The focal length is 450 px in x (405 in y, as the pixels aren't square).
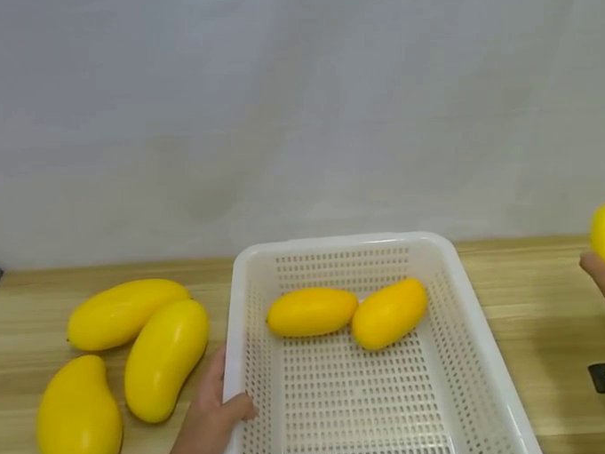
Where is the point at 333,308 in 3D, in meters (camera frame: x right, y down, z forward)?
(0.039, 0.113, 0.574)

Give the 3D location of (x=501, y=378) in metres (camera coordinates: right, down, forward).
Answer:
(0.186, 0.157, 0.433)

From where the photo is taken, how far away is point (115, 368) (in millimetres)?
562

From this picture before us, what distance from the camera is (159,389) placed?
0.514m

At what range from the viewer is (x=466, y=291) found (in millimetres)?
503

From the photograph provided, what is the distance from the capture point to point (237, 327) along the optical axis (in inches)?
19.23

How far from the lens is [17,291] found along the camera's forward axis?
26.55 inches

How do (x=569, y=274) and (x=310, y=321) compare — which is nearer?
(x=310, y=321)

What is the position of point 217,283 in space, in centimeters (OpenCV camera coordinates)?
(-12.6, 9.3, 67.3)

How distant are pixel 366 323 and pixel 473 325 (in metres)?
0.125

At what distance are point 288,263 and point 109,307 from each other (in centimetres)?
23.4

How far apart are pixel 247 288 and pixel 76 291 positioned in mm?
308

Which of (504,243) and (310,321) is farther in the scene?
(504,243)

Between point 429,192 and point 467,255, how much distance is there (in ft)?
0.427

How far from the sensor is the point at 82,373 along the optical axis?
1.729 feet

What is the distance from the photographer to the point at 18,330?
0.641 metres

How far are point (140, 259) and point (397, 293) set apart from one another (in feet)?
1.243

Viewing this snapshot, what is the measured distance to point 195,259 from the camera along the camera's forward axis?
67.6cm

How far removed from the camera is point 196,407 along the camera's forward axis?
420mm

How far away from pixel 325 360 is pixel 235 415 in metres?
0.179
